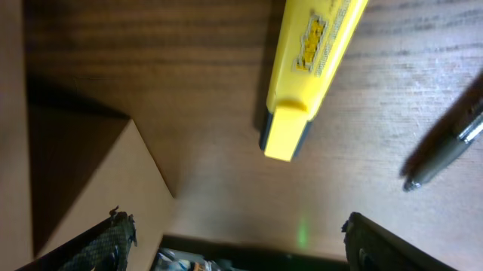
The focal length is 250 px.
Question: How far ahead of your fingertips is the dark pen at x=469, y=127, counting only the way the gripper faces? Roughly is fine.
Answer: 3 centimeters

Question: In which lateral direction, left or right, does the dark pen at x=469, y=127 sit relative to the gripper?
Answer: right

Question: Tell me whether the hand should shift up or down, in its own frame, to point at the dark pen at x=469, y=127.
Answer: up

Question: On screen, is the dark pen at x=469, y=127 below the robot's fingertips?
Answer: no

